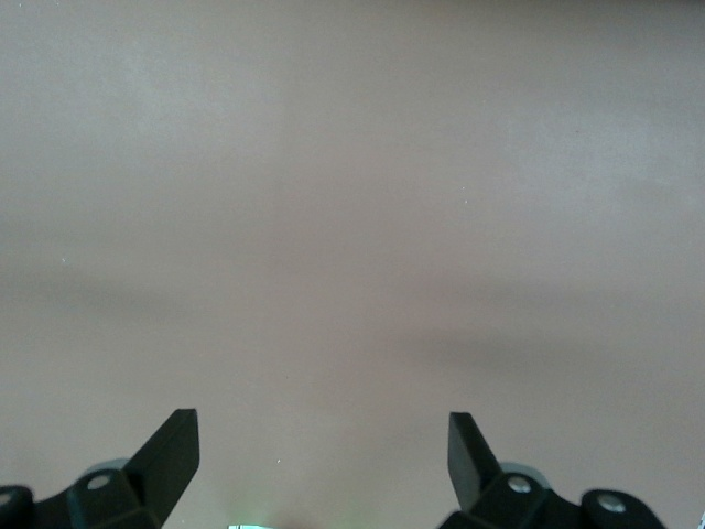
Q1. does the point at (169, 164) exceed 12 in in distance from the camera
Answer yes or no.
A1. yes

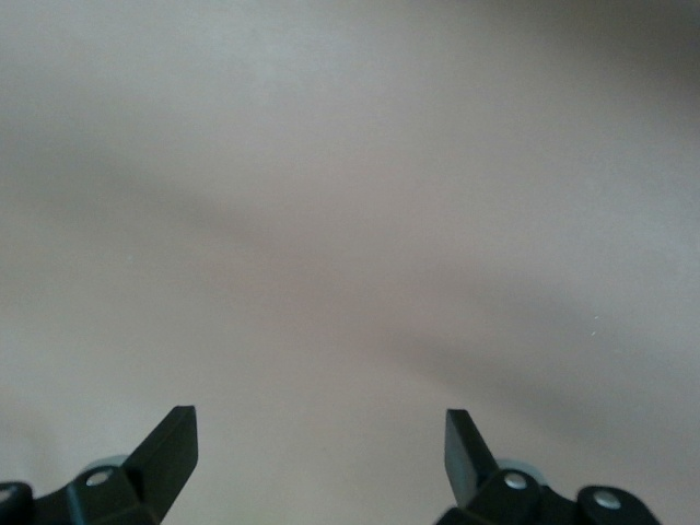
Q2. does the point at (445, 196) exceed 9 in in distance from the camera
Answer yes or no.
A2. yes

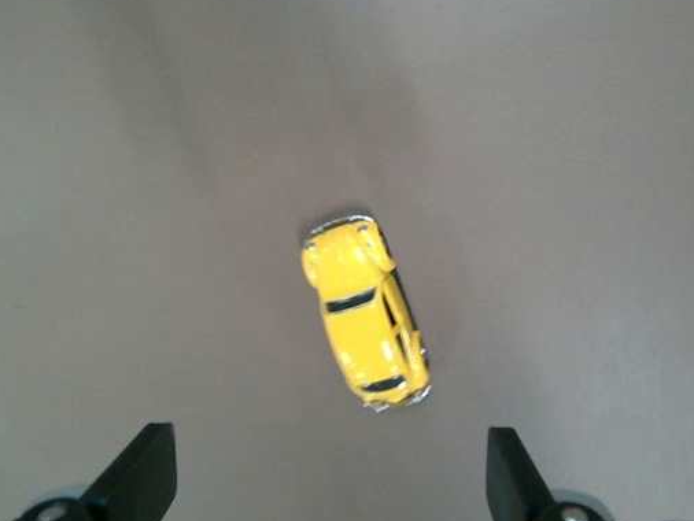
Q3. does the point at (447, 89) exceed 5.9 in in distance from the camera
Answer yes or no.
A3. yes

